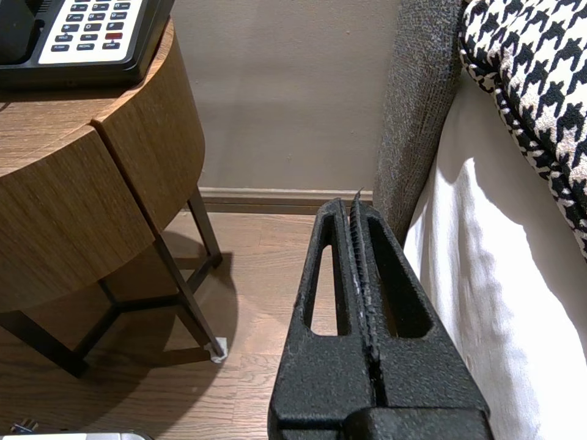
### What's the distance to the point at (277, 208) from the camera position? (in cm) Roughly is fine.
approximately 104 centimetres

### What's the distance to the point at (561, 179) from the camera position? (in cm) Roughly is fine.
approximately 23 centimetres

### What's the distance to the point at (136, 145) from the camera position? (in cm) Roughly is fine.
approximately 37 centimetres

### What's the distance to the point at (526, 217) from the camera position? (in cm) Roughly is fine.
approximately 28 centimetres

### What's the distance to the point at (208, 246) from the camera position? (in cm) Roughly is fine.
approximately 93 centimetres

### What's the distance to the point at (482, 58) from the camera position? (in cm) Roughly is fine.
approximately 30 centimetres

